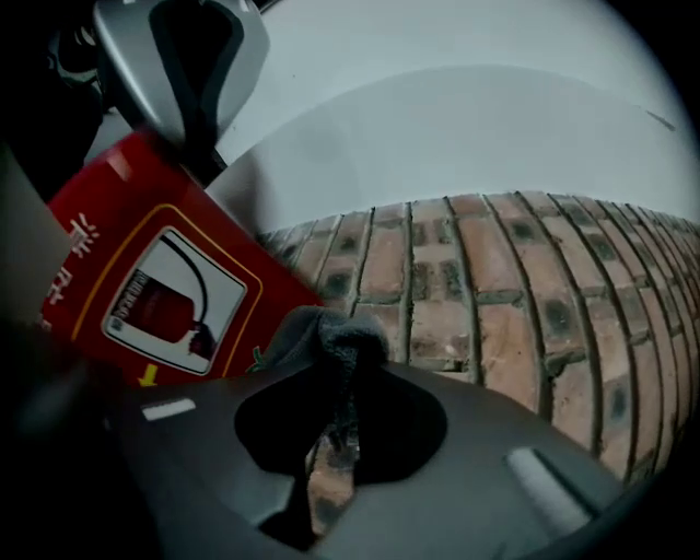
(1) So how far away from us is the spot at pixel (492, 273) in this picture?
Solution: Roughly 131 millimetres.
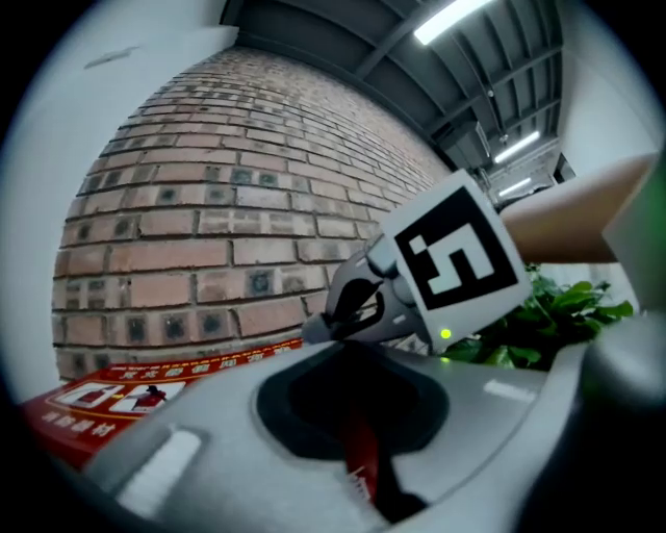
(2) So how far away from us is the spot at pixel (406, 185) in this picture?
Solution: Roughly 722 millimetres.
